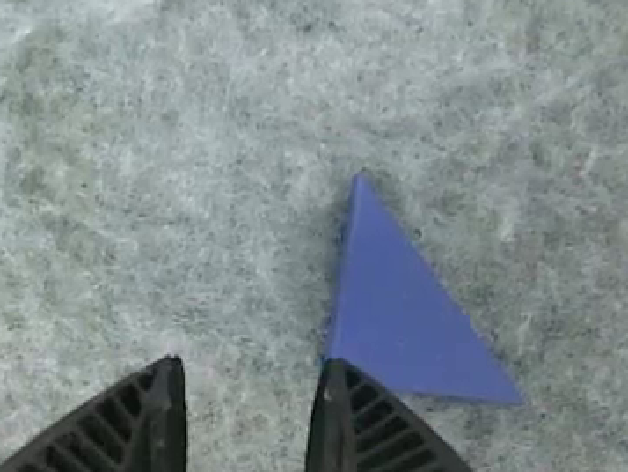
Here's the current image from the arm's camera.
As far as I can tell, the spot at column 278, row 420 is 18.7cm from the camera.
The spot at column 481, row 134 lies at roughly 19.4cm from the camera.
Between the dark blue triangle located at column 400, row 314 and the spot at column 211, row 425, the distance is 5.1cm.
The distance from the spot at column 278, row 420 to the spot at column 481, row 134 is 8.3cm.
Straight-line distance, the spot at column 255, row 62 to the spot at column 423, row 221: 5.4cm.
Seen from the camera, the dark blue triangle located at column 400, row 314 lies at a depth of 18.3cm.
